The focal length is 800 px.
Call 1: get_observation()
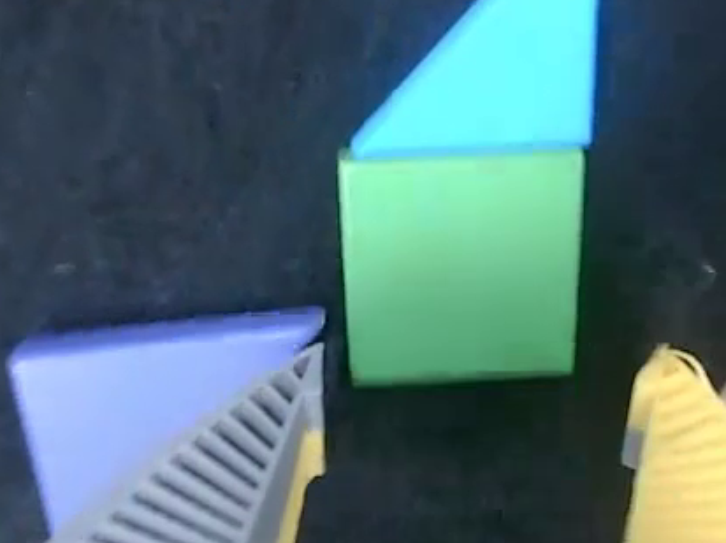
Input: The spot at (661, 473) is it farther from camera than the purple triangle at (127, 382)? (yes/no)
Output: No.
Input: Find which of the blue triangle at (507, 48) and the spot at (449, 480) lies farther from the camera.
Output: The spot at (449, 480).
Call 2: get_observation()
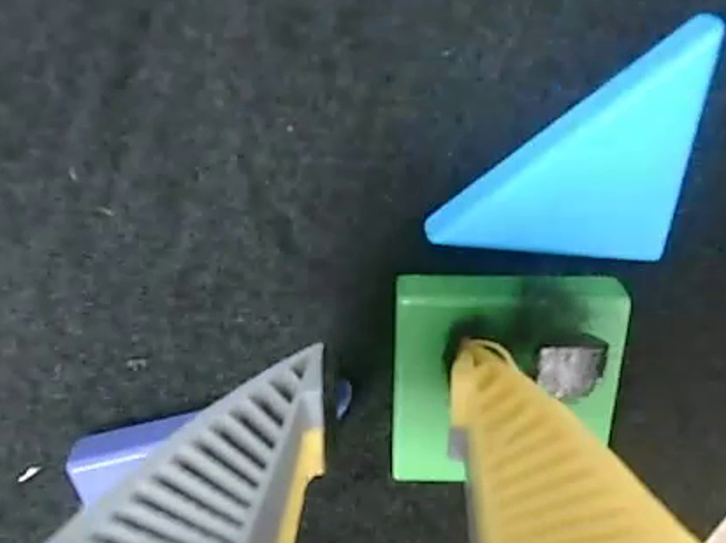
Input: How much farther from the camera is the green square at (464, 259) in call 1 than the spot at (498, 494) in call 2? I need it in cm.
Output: 2.1 centimeters.
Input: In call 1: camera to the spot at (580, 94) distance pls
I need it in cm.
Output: 10.9 centimeters.
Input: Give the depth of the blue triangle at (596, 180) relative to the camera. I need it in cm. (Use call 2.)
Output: 10.7 centimeters.
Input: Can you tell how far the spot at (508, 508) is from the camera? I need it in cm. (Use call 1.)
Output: 13.4 centimeters.
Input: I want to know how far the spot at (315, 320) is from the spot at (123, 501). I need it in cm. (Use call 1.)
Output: 3.9 centimeters.
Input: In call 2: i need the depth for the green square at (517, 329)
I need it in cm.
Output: 11.9 centimeters.
